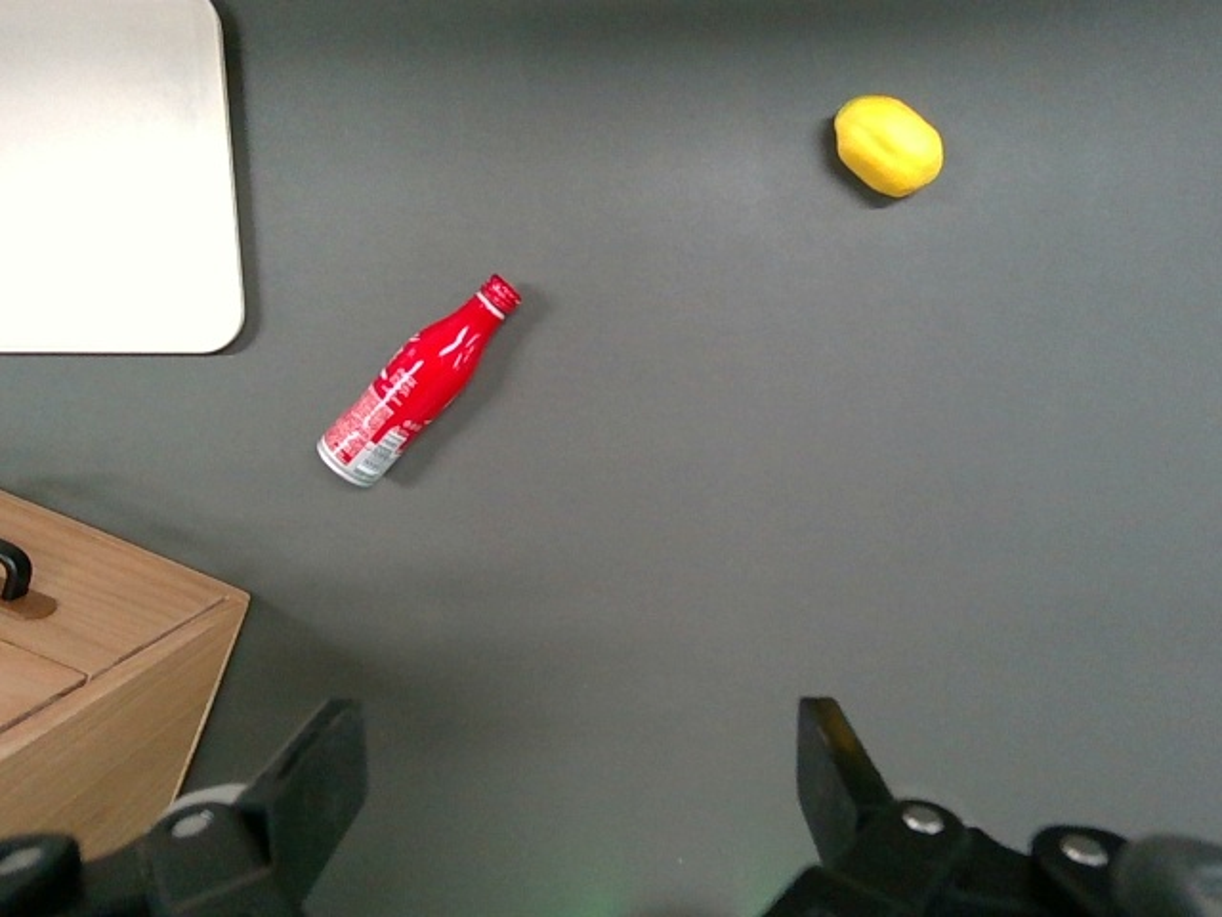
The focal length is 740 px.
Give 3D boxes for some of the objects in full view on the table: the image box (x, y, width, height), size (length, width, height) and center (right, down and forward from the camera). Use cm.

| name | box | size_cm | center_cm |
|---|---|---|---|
| red bottle | [317, 275, 202, 212] | [18.0, 4.9, 6.4] | [-13.4, -6.0, 55.1] |

